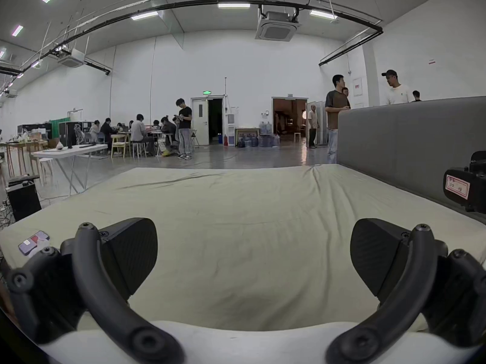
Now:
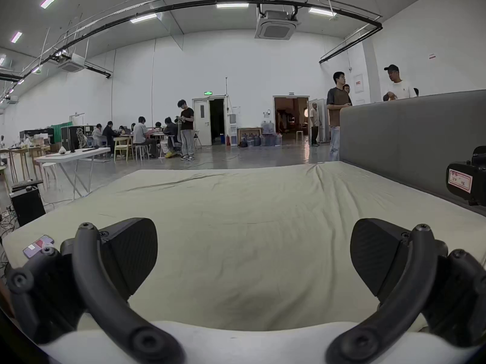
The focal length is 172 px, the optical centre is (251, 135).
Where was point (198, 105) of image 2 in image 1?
[197, 104]
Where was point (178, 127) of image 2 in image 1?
[176, 126]
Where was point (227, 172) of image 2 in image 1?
[224, 172]
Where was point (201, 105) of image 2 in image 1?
[199, 104]
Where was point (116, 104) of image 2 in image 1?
[114, 101]
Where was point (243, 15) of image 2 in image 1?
[244, 16]
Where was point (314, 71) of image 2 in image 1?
[313, 73]
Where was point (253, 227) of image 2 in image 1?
[249, 228]
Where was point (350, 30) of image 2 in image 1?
[350, 33]
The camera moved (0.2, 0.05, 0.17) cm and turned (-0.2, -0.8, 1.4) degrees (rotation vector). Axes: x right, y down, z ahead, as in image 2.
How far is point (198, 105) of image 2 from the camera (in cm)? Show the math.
In image 1: (197, 104)
Lens distortion: small
Corrected for the turn = (197, 104) rotated by (0.2, 0.8, -1.4) degrees = (199, 105)
Disparity in x = 199 - 198 = 1 px, too small to triangulate
Depth ≈ 712.5 cm
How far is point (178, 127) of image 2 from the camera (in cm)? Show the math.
In image 1: (176, 126)
Lens distortion: too large to triangulate
Depth ≈ 457.3 cm
